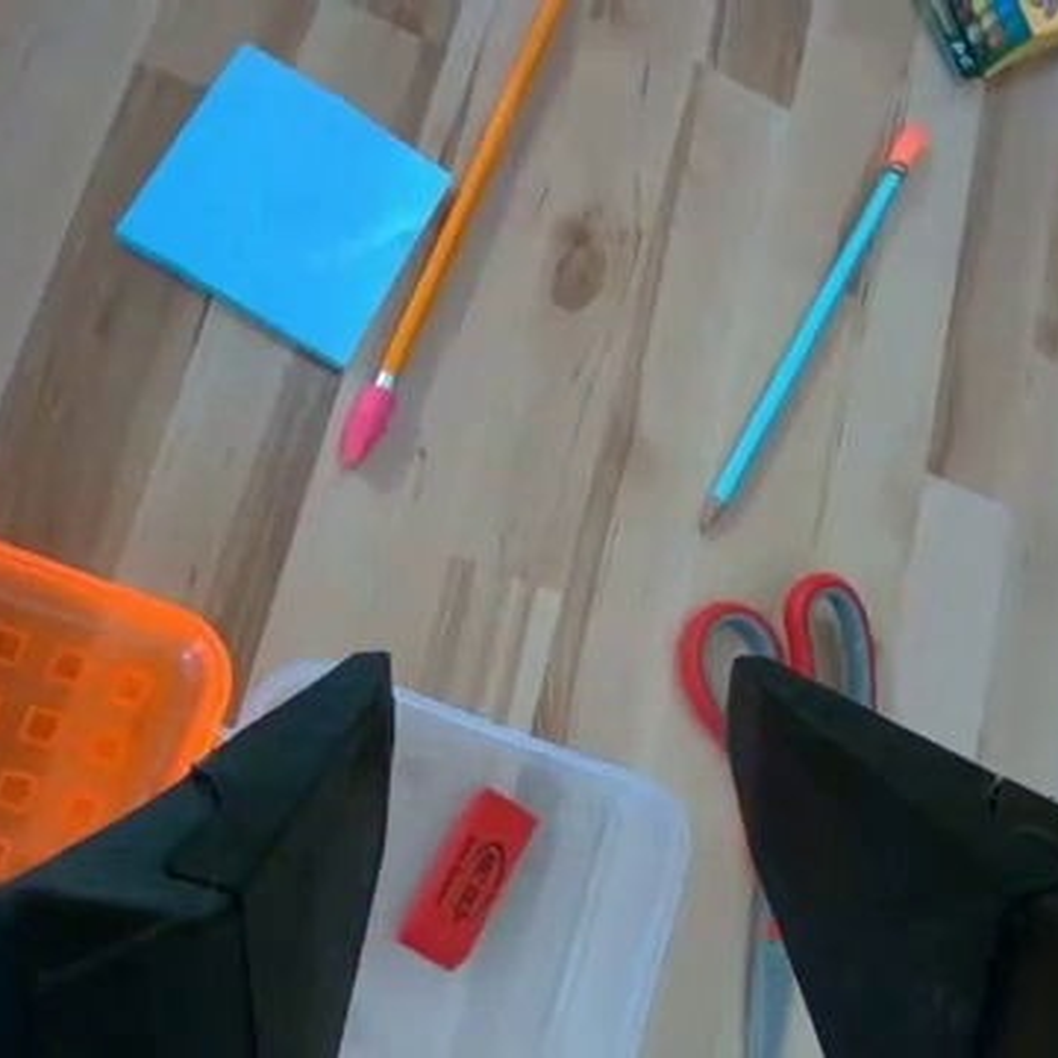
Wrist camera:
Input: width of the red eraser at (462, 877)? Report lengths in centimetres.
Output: 2.2 cm
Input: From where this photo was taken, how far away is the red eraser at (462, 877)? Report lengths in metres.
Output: 0.279 m
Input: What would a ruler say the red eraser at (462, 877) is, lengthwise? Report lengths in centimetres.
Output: 5.0 cm
